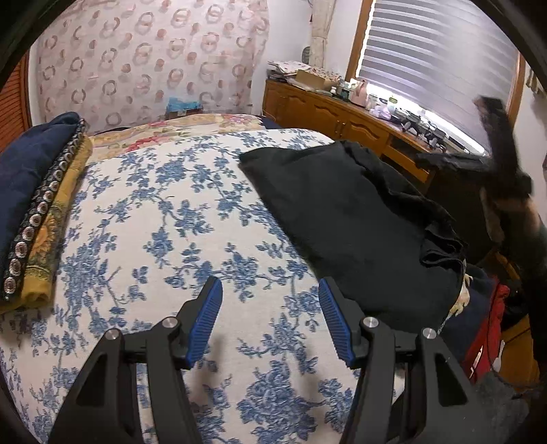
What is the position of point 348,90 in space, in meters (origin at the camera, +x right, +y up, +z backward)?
(0.665, 1.197, -1.459)

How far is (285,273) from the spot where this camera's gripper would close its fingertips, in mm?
62

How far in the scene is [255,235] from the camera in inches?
8.66

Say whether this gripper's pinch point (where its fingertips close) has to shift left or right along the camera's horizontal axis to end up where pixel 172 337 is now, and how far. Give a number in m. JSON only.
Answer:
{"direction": "left", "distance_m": 0.038}

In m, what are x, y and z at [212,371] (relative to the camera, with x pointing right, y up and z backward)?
(-0.043, -0.103, -0.119)

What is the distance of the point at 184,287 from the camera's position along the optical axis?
0.163 m

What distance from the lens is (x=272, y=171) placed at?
27.8cm

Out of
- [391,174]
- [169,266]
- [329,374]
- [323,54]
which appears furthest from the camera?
[323,54]

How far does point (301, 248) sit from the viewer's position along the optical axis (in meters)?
0.212

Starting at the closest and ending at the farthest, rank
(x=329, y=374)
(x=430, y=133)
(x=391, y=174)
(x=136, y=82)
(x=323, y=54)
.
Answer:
(x=329, y=374) → (x=391, y=174) → (x=430, y=133) → (x=136, y=82) → (x=323, y=54)

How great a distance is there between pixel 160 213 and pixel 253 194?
0.120 metres

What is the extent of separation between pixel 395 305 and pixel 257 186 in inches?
8.55

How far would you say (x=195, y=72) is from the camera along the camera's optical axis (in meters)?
1.460

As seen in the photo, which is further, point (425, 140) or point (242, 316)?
point (425, 140)

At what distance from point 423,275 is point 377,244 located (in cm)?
6.9

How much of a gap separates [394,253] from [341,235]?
0.069 m

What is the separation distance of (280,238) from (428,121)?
1679 millimetres

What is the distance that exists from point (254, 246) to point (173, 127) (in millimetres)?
1215

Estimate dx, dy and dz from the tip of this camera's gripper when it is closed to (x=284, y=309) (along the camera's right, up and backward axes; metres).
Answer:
(0.010, -0.034, -0.034)

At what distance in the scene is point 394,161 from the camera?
1.180 metres

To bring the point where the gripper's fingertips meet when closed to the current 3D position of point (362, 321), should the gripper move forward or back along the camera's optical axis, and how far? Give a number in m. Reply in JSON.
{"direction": "back", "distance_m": 0.057}

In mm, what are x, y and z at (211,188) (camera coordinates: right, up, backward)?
(-80, 51, -264)

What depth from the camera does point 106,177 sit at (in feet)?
0.808

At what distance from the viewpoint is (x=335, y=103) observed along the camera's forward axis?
1.323m

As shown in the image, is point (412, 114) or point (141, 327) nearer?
point (141, 327)

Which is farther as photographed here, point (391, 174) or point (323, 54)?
point (323, 54)

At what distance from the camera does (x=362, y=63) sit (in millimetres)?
1362
